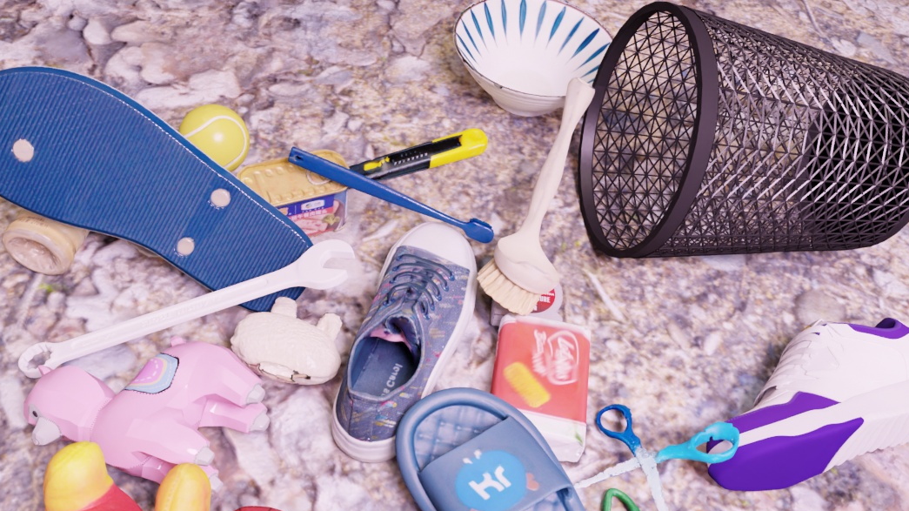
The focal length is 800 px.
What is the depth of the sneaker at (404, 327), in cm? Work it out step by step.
Edges: (450, 225), (360, 461)
Physical size parallel to the image plane ≈ 20.3 cm
Apparent size = √((450 - 360)² + (461 - 225)²) = 253 px
Depth = focal length · physical size / apparent size = 800 · 20.3 / 253 = 64.2 cm
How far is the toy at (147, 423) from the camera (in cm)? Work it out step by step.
Edges: (29, 392), (269, 423)
Physical size parallel to the image plane ≈ 17.7 cm
Apparent size = √((269 - 29)² + (423 - 392)²) = 242 px
Depth = focal length · physical size / apparent size = 800 · 17.7 / 242 = 58.5 cm
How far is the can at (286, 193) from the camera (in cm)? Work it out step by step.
Edges: (249, 187), (346, 187)
Physical size parallel to the image plane ≈ 8.8 cm
Apparent size = 346 - 249 = 97 px
Depth = focal length · physical size / apparent size = 800 · 8.8 / 97 = 72.6 cm
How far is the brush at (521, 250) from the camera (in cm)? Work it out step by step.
Edges: (593, 88), (493, 301)
Physical size parallel to the image plane ≈ 21.0 cm
Apparent size = √((593 - 493)² + (301 - 88)²) = 235 px
Depth = focal length · physical size / apparent size = 800 · 21.0 / 235 = 71.5 cm
